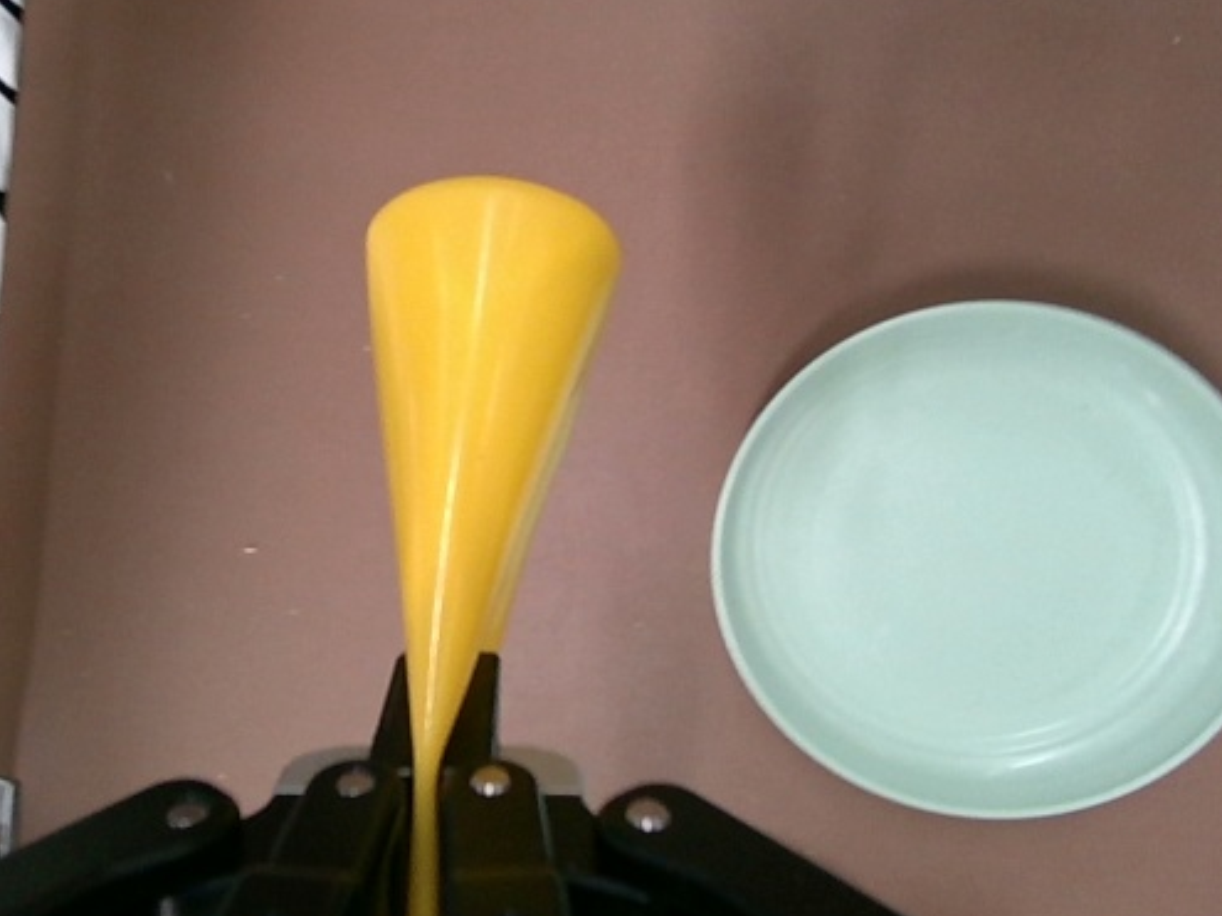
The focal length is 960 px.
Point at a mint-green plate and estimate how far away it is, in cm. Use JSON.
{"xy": [998, 544], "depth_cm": 37.1}
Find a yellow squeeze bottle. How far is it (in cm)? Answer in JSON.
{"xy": [490, 272], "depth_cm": 14.5}
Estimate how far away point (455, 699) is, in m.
0.135
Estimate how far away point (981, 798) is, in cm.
37.1
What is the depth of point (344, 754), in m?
0.127
